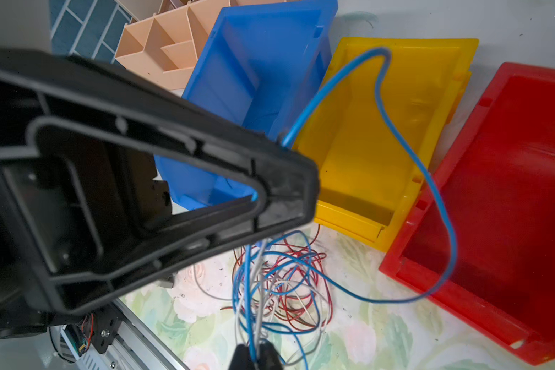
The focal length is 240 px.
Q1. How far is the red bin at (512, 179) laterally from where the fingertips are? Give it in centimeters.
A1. For the red bin at (512, 179): 25.2 centimeters right.

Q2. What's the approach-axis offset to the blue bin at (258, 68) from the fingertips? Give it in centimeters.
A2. Around 34.8 centimeters to go.

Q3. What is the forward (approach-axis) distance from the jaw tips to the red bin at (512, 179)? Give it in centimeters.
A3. Roughly 16.0 centimeters ahead of the tips.

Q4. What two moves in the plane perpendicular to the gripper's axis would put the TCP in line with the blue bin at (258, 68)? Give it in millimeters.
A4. Move the gripper 11 millimeters right and 112 millimeters up.

